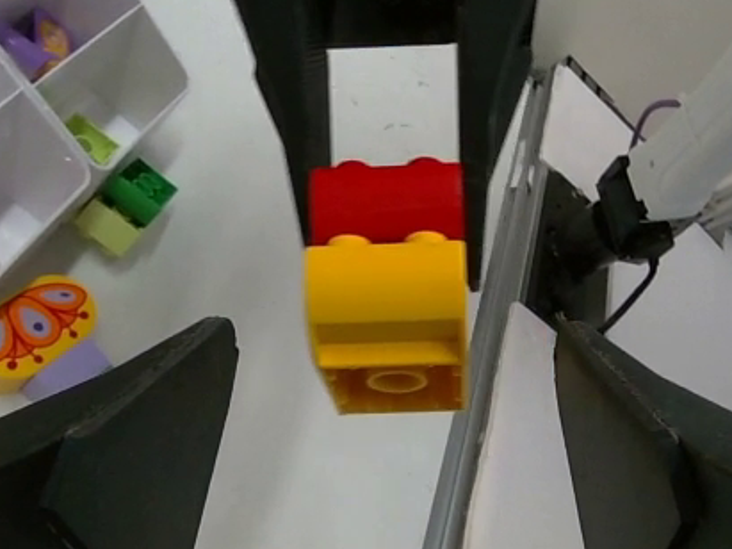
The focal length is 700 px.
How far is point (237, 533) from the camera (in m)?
0.398
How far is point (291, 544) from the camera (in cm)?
41.5
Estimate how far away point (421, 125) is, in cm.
66.2
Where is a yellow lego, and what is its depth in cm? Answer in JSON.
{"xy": [387, 323], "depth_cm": 13.5}
